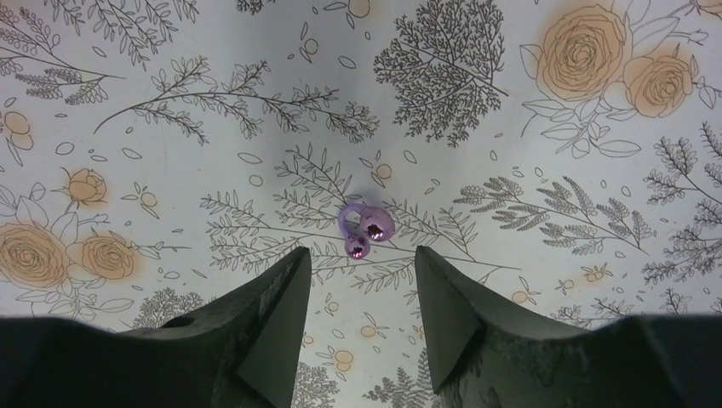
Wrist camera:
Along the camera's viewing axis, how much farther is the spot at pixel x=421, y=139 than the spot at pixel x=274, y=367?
0.080 m.
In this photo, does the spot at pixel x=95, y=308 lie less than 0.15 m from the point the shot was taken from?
No.
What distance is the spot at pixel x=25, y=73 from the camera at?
0.159 m.
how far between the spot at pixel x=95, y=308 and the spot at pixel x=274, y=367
0.173 m.
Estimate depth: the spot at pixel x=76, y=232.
0.188 m.
